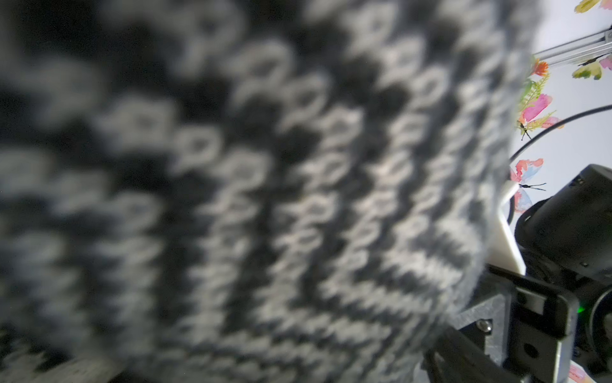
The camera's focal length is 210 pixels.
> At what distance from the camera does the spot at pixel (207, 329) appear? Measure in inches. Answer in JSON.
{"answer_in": 2.0}
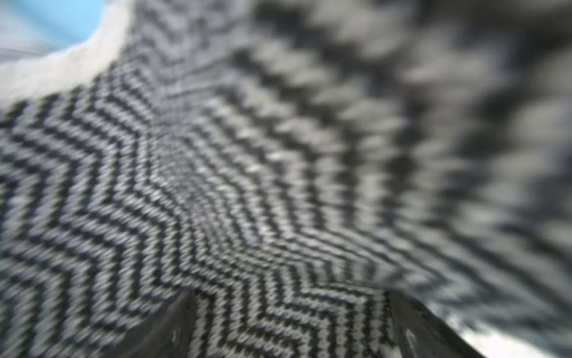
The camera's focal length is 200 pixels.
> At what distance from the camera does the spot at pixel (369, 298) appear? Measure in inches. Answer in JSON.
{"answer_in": 3.9}
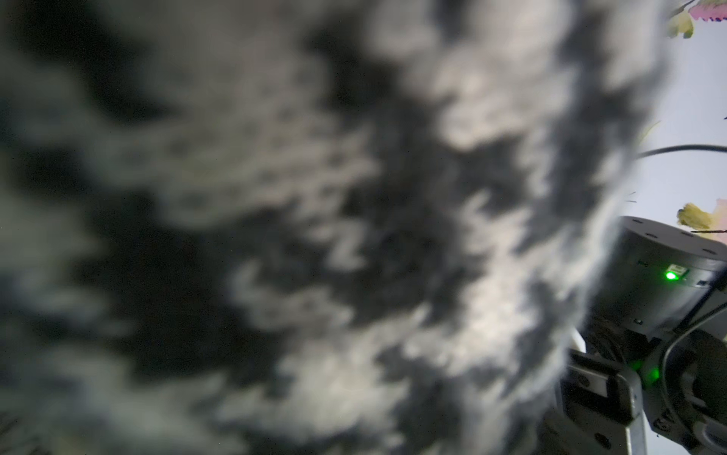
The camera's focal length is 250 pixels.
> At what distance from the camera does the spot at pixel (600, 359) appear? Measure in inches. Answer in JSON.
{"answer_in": 6.0}
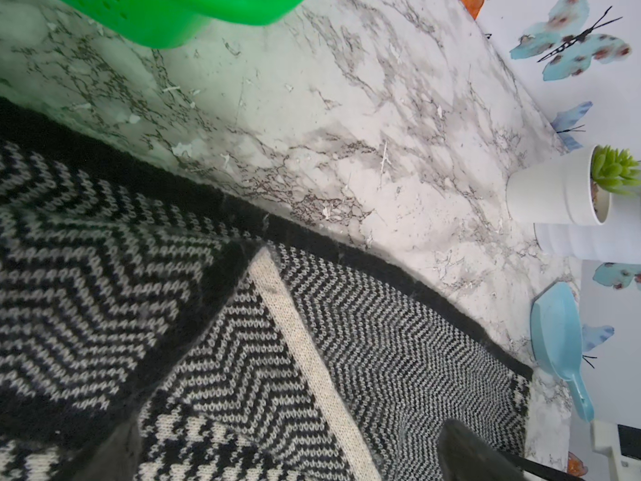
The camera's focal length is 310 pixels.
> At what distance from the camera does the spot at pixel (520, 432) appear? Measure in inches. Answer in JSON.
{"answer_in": 16.6}
